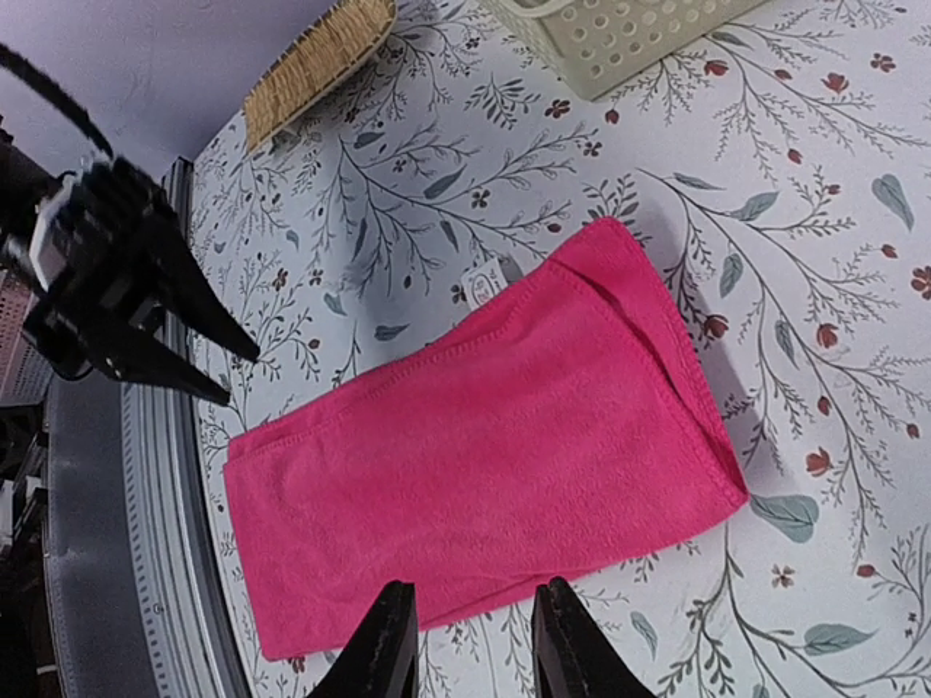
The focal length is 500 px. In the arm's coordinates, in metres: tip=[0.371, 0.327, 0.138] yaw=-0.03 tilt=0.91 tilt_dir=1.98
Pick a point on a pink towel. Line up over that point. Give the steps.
Pink towel: pixel (547, 442)
Spot straight below the gripper: (609, 553)
Offset right in the image ~ -0.026 m
Offset up in the image ~ 0.051 m
Image right, in the arm's axes = (cos(yaw), sin(yaw)) = (cos(-0.03), sin(-0.03)) = (1.000, -0.030)
Image up, in the arm's axes = (-sin(yaw), cos(yaw)) = (0.030, 1.000)
Move = offset right * image right + offset up * image up = -0.026 * (1.000, -0.030) + 0.051 * (0.030, 1.000) = (-0.024, 0.052) m
New position = tip + move = (0.371, 0.327) + (-0.024, 0.052) = (0.347, 0.379) m
Distance to move = sqrt((-0.024)**2 + 0.052**2) = 0.057 m
Lined up before the move (within 0.02 m)? 0.057 >= 0.02, so no
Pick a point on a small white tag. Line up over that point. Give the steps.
Small white tag: pixel (483, 282)
Spot straight below the gripper: (609, 553)
Offset right in the image ~ -0.061 m
Offset up in the image ~ 0.146 m
Image right, in the arm's axes = (cos(yaw), sin(yaw)) = (cos(-0.03), sin(-0.03)) = (1.000, -0.030)
Image up, in the arm's axes = (-sin(yaw), cos(yaw)) = (0.030, 1.000)
Move = offset right * image right + offset up * image up = -0.061 * (1.000, -0.030) + 0.146 * (0.030, 1.000) = (-0.057, 0.148) m
New position = tip + move = (0.371, 0.327) + (-0.057, 0.148) = (0.314, 0.475) m
Distance to move = sqrt((-0.057)**2 + 0.148**2) = 0.159 m
Lined up before the move (within 0.02 m)? 0.159 >= 0.02, so no
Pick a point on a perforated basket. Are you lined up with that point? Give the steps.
Perforated basket: pixel (597, 42)
Spot straight below the gripper: (609, 553)
Offset right in the image ~ 0.039 m, after correcting for the viewing angle (in raw pixels, the point is left of the landing spot)
Offset up in the image ~ 0.254 m
Image right, in the arm's axes = (cos(yaw), sin(yaw)) = (cos(-0.03), sin(-0.03)) = (1.000, -0.030)
Image up, in the arm's axes = (-sin(yaw), cos(yaw)) = (0.030, 1.000)
Move = offset right * image right + offset up * image up = 0.039 * (1.000, -0.030) + 0.254 * (0.030, 1.000) = (0.047, 0.253) m
New position = tip + move = (0.371, 0.327) + (0.047, 0.253) = (0.418, 0.580) m
Distance to move = sqrt(0.047**2 + 0.253**2) = 0.257 m
Lined up (within 0.02 m)? 0.257 >= 0.02, so no
